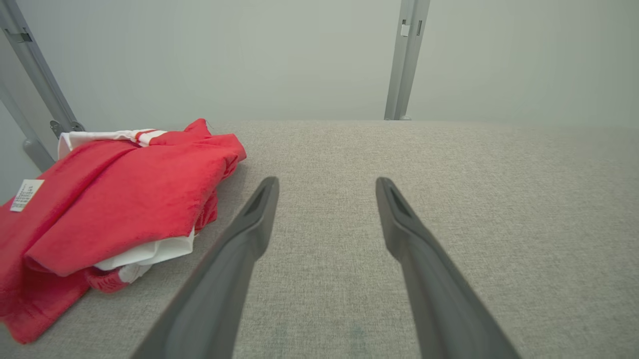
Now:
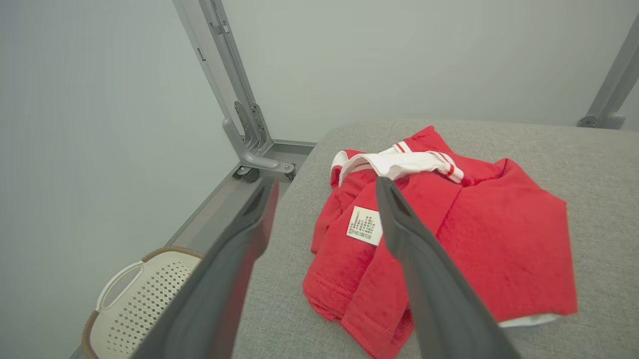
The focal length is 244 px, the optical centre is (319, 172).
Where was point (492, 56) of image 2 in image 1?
[296, 70]
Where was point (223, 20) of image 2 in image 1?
[23, 27]
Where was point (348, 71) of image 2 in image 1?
[175, 84]
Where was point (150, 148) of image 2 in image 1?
out of view
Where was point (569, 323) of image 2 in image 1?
hidden
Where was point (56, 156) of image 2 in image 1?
out of view
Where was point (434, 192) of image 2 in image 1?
[103, 155]
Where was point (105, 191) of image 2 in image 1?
out of view
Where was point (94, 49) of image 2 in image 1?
out of view
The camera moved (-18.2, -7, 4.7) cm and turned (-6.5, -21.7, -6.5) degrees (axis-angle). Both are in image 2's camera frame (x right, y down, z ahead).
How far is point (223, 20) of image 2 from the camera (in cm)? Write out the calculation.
Match in image 1: (23, 27)
Lens distortion: too large to triangulate
Depth by eye ≈ 70.3 cm
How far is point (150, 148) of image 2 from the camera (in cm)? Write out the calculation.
Match in image 1: out of view, so can't triangulate
Depth by eye ≈ 58.5 cm
